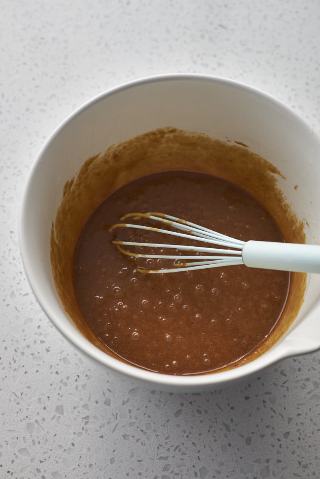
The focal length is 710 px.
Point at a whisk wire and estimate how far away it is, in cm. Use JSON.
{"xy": [188, 234], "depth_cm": 59.2}
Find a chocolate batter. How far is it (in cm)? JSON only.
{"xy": [178, 297], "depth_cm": 58.5}
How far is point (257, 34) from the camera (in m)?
0.660
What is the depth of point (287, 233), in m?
0.599
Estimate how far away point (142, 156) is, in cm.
61.0
